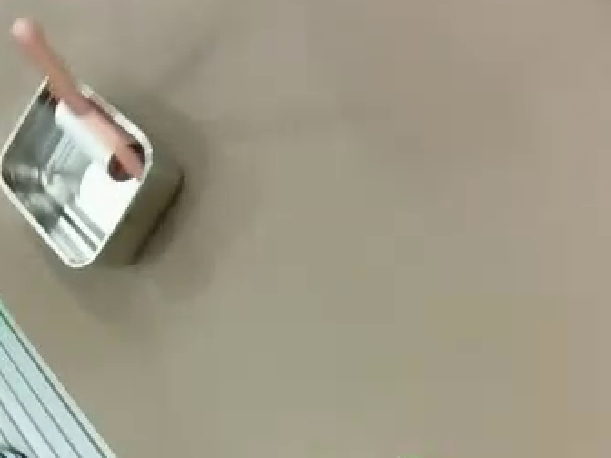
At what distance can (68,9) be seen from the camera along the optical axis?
68.8 centimetres

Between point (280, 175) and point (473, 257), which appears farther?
point (280, 175)

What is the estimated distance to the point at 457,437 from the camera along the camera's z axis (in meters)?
0.416

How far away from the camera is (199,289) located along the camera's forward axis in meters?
0.530

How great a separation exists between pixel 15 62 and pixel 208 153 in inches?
13.12

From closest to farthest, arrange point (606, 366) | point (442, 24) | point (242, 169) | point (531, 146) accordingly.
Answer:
point (606, 366)
point (531, 146)
point (442, 24)
point (242, 169)

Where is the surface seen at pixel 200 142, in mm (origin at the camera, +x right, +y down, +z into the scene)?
(-88, -75, 560)

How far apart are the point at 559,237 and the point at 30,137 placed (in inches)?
19.15

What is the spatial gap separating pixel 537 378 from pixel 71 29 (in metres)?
0.582

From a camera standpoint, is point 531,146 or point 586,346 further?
point 531,146

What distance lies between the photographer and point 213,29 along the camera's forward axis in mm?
582

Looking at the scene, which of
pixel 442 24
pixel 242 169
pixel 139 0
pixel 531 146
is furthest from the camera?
pixel 139 0

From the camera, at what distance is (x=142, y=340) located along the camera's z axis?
0.545 meters

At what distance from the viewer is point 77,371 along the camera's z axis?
573 millimetres

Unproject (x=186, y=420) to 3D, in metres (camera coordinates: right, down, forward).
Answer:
(-0.095, 0.154, 0.509)

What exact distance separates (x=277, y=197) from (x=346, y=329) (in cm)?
12.0

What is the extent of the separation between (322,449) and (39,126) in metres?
0.409

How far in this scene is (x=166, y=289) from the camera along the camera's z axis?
0.544 metres

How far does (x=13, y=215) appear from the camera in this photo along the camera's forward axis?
659 millimetres

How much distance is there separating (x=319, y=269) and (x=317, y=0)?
0.750 ft

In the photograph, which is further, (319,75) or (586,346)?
(319,75)

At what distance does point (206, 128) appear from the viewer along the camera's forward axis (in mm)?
561

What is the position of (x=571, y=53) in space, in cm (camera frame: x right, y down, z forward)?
(18.9, -12.6, 43.3)
